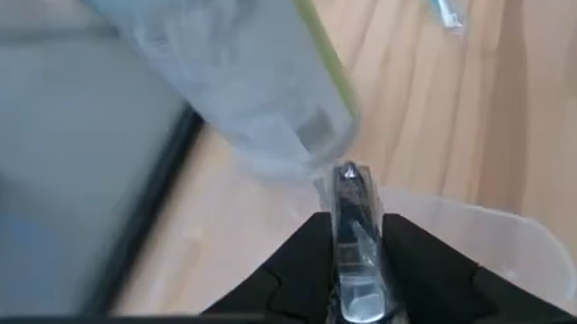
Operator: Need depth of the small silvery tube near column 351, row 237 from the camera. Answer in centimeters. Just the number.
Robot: 9.2
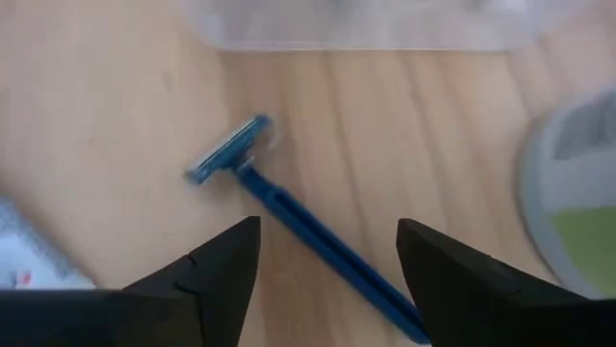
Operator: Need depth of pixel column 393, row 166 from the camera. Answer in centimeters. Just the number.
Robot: 14.2
